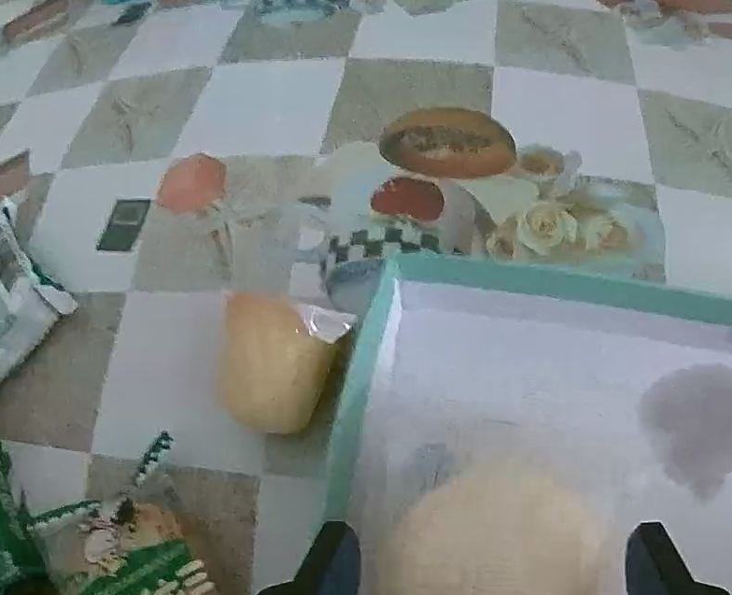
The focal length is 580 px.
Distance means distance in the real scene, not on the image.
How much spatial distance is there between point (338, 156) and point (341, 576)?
16.9cm

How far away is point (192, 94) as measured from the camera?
0.257 metres

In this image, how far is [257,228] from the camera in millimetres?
215

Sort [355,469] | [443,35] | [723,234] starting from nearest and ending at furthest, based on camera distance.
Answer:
1. [355,469]
2. [723,234]
3. [443,35]

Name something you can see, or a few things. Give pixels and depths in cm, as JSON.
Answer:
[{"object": "table", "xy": [585, 55], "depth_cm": 24.5}, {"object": "box", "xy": [725, 298], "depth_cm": 15.2}]

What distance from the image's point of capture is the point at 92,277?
216 mm

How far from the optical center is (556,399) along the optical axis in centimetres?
16.9

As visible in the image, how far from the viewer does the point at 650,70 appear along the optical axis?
23.9 centimetres

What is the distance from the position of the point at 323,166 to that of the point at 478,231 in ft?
0.221

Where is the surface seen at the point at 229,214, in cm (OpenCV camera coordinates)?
(-5.4, -3.3, 22.0)

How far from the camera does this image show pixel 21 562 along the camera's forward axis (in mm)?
148

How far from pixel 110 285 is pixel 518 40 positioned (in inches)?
8.28

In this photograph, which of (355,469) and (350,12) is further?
(350,12)

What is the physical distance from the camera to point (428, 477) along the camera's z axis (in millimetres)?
163

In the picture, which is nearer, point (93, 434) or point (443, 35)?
point (93, 434)

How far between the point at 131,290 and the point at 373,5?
0.606 feet

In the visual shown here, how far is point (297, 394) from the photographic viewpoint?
0.523 feet

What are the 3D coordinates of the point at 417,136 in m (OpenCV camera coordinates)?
(0.019, -0.065, 0.227)
